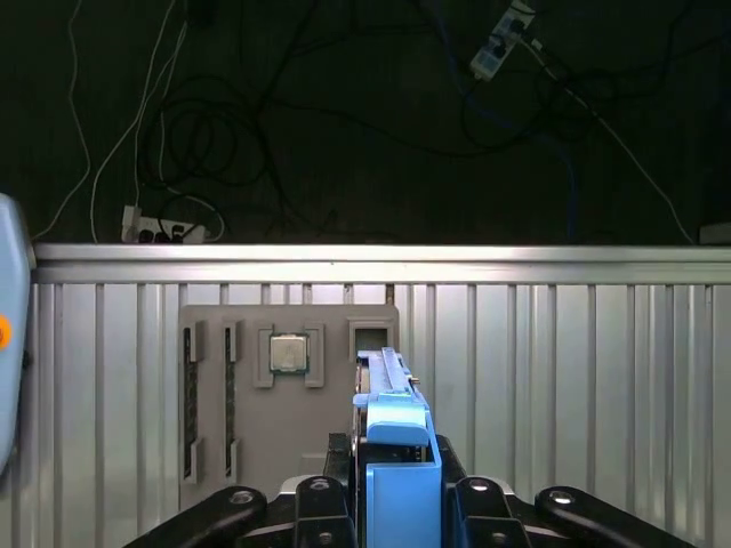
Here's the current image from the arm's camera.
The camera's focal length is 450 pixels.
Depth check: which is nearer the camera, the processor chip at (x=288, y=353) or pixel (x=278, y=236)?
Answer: The processor chip at (x=288, y=353).
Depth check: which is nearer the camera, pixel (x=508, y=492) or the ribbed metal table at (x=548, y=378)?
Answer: Pixel (x=508, y=492).
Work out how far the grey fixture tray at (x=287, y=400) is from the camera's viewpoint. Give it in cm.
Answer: 42.5 centimeters.
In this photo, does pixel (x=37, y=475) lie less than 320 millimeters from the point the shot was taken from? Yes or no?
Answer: No.
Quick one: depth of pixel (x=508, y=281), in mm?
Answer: 443 millimeters.
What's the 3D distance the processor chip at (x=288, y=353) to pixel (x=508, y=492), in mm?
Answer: 322 millimeters.
